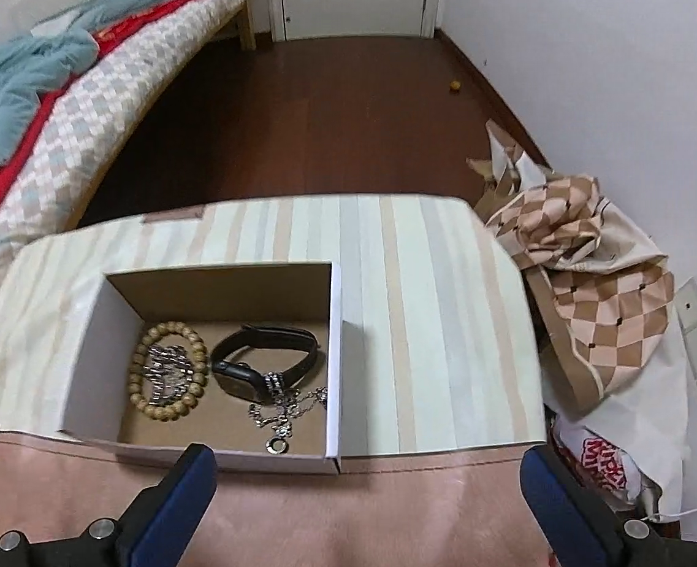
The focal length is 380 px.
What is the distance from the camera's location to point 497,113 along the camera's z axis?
1.308 metres

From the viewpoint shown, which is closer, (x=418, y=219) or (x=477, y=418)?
(x=477, y=418)

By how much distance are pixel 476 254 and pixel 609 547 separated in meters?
0.282

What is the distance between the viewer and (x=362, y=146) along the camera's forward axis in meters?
1.152

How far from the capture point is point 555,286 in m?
0.640

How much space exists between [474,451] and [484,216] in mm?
590

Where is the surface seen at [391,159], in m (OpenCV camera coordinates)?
(0.126, -0.381, 1.113)

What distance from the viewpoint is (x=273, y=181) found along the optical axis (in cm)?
105.8

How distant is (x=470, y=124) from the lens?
1256mm

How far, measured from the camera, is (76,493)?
20.2 cm

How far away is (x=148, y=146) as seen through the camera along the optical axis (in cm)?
122.9

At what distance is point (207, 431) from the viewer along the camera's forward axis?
23.5cm

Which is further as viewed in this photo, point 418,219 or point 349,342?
point 418,219

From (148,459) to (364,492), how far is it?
0.489 ft

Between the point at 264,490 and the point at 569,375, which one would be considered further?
the point at 569,375

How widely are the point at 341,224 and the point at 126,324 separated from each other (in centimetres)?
20.3

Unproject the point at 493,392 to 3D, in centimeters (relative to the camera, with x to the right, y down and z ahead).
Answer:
(10.4, 7.6, 24.8)
